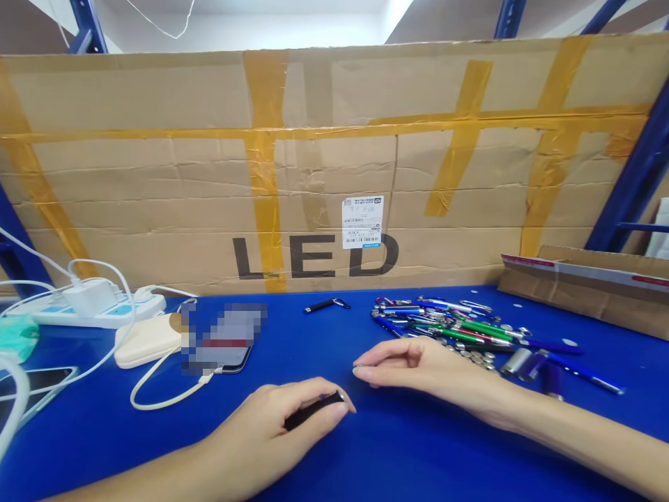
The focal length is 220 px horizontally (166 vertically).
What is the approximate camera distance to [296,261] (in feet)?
1.462

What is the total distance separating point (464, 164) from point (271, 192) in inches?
13.18

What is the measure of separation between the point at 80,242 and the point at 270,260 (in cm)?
36.5

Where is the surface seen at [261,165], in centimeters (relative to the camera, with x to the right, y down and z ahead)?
(-12.5, -19.1, 35.7)

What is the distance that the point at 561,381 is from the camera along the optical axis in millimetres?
272

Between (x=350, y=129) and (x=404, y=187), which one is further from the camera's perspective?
(x=404, y=187)

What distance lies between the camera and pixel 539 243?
1.796ft

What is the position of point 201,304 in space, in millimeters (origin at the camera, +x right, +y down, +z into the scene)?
(-244, 131, 365)

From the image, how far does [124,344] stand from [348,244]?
401mm

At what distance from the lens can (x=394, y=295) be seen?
466mm

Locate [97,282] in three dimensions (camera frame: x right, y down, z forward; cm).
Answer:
(-38.6, 6.9, 29.6)

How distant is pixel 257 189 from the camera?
36.8 cm

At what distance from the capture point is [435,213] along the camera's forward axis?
45.5 cm

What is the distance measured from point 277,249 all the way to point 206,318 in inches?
8.08

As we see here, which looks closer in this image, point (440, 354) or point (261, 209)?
point (440, 354)

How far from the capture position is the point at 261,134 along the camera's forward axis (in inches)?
13.54

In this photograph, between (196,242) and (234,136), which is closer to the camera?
(234,136)

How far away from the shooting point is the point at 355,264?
47.4 centimetres

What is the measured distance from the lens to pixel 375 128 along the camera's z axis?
37.7 centimetres

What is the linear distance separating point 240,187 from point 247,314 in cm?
29.3

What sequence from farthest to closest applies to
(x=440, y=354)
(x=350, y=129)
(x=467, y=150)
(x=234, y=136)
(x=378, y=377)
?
(x=467, y=150) > (x=350, y=129) > (x=234, y=136) > (x=440, y=354) > (x=378, y=377)

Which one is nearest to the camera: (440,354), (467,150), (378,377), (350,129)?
(378,377)

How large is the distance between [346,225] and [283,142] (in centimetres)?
21.5
